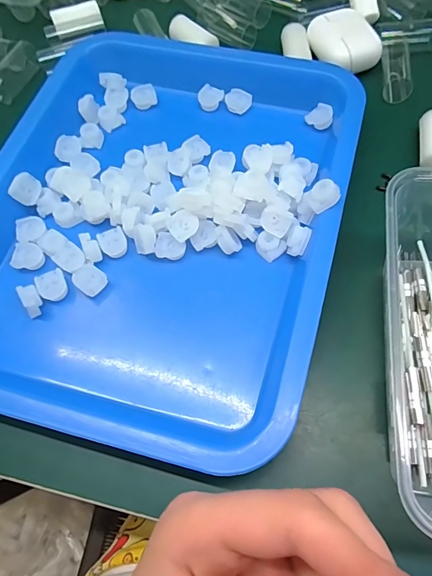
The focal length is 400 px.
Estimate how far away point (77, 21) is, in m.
0.322
